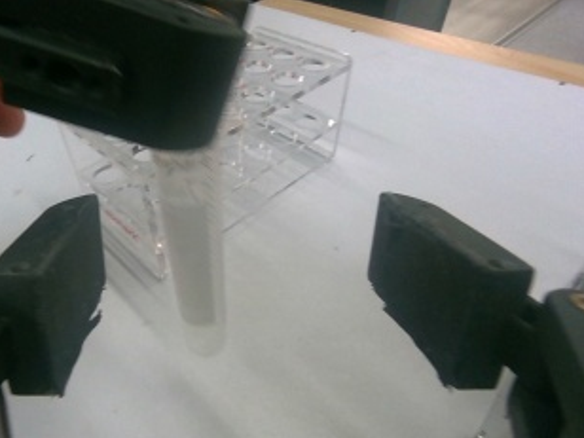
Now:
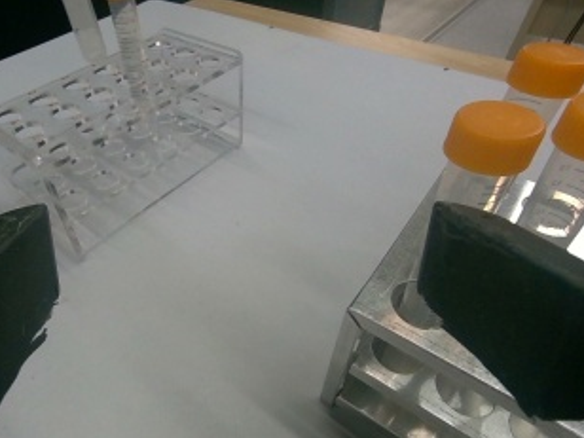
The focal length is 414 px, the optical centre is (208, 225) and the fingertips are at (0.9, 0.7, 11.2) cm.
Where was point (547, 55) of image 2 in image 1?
out of view
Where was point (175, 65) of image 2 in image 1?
[275, 68]
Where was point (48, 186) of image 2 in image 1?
[132, 193]
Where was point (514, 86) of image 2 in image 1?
out of view
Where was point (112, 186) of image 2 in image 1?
[202, 199]
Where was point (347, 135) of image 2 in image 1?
[453, 154]
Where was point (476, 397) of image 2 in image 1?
out of view
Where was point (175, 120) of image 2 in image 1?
[265, 128]
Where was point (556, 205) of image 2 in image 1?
out of view
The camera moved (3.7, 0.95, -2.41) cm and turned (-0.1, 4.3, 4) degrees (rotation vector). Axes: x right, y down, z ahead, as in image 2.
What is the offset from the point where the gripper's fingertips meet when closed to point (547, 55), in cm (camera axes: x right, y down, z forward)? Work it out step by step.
Match in image 1: out of view, so can't triangulate
Depth by eye ≈ 13.1 cm
Right of the camera = (x - centre x) · depth / focal length = (547 - 208) · 13.1 / 414 = 10.7 cm
Down from the camera = (y - centre y) · depth / focal length = (55 - 225) · 13.1 / 414 = -5.4 cm
Offset = (right, down, depth) - fingertips = (10.7, -5.4, 13.1) - (0.9, 0.7, 11.2) = (9.8, -6.1, 1.9) cm
Between the fingers? no
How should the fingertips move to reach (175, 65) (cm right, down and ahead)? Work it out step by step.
Match in image 1: (275, 68)
Lens distortion: small
Without the rotation = (275, 68) rotated by (0.1, -4.3, -4) degrees = (232, 65)
Parallax in x = 232 - 175 = 57 px
Pixels from centre = 232 - 208 = 24 px
Depth = (focal length · move right - pixels from centre · move ahead) / parallax = (414 · 3.7 - 24 · (-2.41)) / 57 = (1531.8 - (-57.84)) / 57 = 1589.64 / 57 = 27.9 cm
Right of the camera = (x - centre x) · depth / focal length = (175 - 208) · 27.9 / 414 = -2.2 cm
Down from the camera = (y - centre y) · depth / focal length = (65 - 225) · 27.9 / 414 = -10.8 cm
Offset = (right, down, depth) - fingertips = (-2.2, -10.8, 27.9) - (0.9, 0.7, 11.2) = (-3.1, -11.5, 16.7) cm
Between the fingers? no
